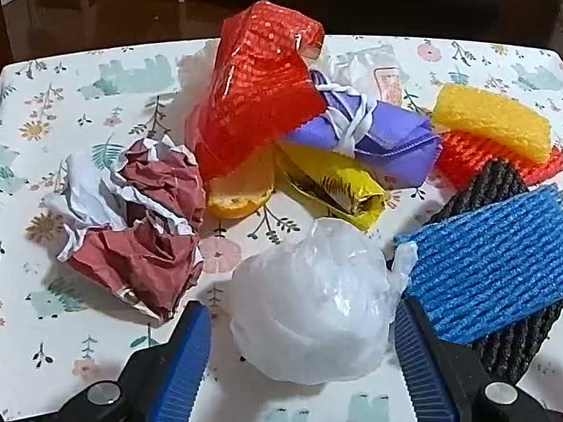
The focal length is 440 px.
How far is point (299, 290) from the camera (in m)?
0.140
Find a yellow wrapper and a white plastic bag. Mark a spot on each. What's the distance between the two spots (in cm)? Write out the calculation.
Yellow wrapper: at (326, 180), depth ≈ 22.3 cm
White plastic bag: at (309, 306), depth ≈ 13.7 cm
Offset across the image ≈ 4.4 cm
Depth offset = 22.3 - 13.7 = 8.6 cm
Total distance = √(offset across the image² + depth offset²) = √(4.4² + 8.6²) = 9.7 cm
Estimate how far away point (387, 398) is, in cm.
16.2
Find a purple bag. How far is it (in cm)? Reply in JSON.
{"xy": [393, 141], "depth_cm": 21.0}
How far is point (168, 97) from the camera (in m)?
0.282
